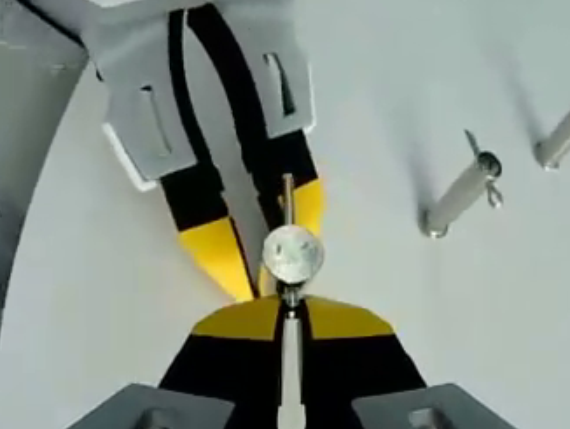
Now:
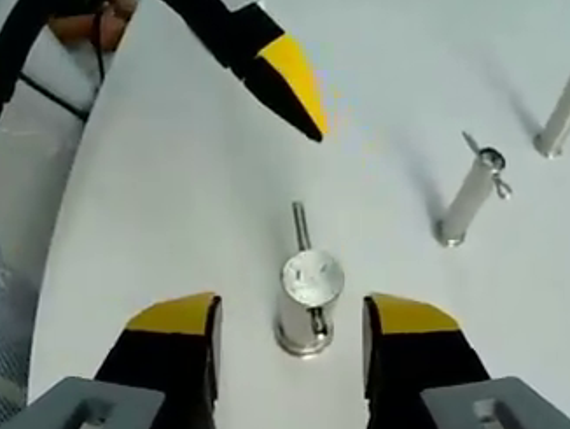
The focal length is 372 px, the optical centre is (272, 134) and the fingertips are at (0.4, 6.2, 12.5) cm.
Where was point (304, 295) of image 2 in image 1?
[282, 270]
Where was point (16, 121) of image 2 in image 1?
[15, 36]
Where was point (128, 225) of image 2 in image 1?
[119, 164]
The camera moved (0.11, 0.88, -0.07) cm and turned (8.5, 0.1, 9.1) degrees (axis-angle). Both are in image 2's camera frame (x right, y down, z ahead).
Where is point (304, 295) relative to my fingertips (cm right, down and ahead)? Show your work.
In image 1: (282, 270)
Lens distortion: too large to triangulate
Depth by eye ≈ 10.1 cm
Right of the camera ≈ 0.9 cm
Down from the camera ≈ 4.7 cm
Offset = (right, down, depth) - fingertips = (0.9, 4.7, 10.1) - (0.4, 6.2, 12.5) = (0.5, -1.5, -2.4) cm
If I closed now, would that point be between the fingertips? maybe
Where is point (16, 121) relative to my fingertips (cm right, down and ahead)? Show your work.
In image 1: (15, 36)
Lens distortion: too large to triangulate
Depth by eye ≈ 21.7 cm
Right of the camera ≈ -18.0 cm
Down from the camera ≈ -0.9 cm
Offset = (right, down, depth) - fingertips = (-18.0, -0.9, 21.7) - (0.4, 6.2, 12.5) = (-18.4, -7.1, 9.2) cm
If I closed now, would that point be between the fingertips? no
